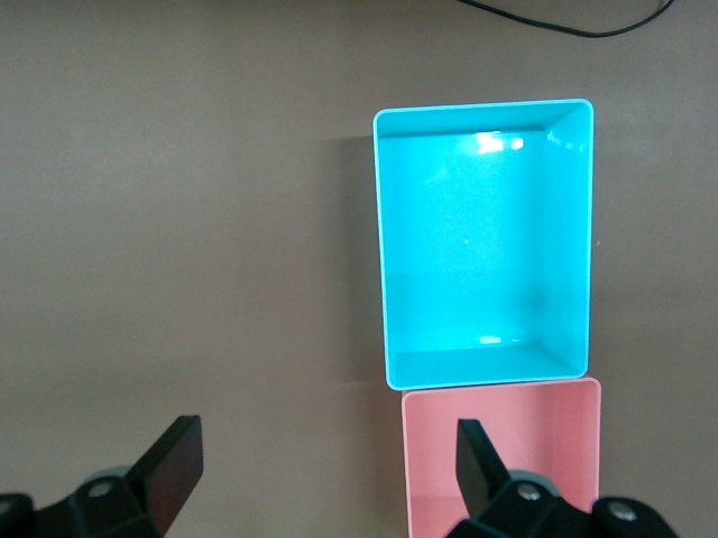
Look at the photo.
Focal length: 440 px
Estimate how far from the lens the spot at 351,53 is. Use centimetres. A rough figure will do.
About 55cm.

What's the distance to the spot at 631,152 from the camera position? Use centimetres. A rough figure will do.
57cm, roughly.

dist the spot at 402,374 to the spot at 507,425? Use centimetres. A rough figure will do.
Approximately 21cm.

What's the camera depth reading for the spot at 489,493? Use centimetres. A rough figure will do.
I'd estimate 11cm.

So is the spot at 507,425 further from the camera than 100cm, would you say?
no

